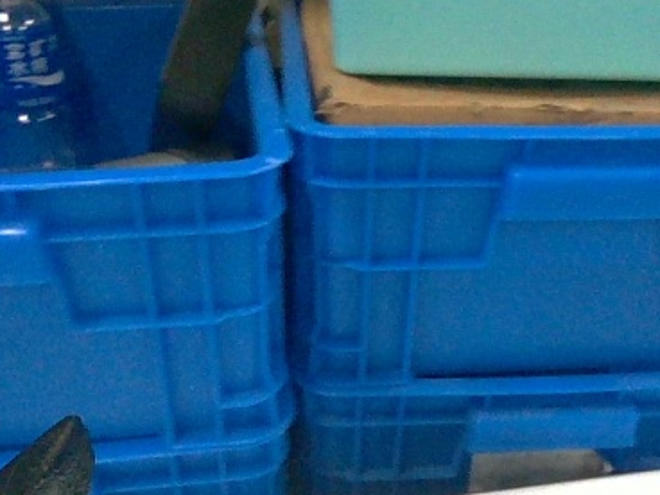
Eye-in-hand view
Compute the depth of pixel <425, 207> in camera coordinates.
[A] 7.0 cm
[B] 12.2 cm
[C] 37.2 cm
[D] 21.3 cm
C
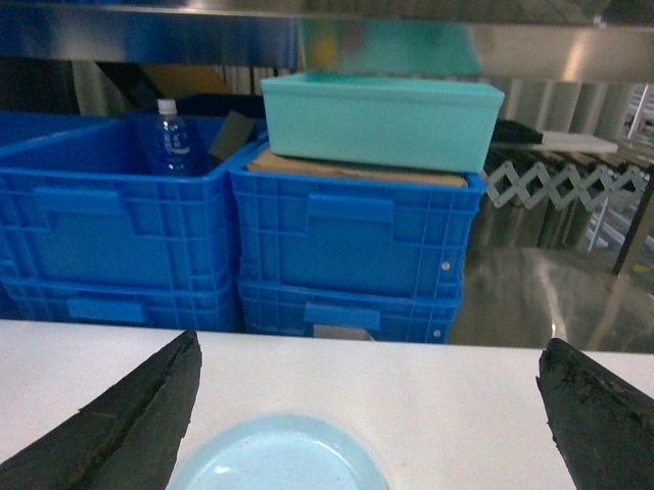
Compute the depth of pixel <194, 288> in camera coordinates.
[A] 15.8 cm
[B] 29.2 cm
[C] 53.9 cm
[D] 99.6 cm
C
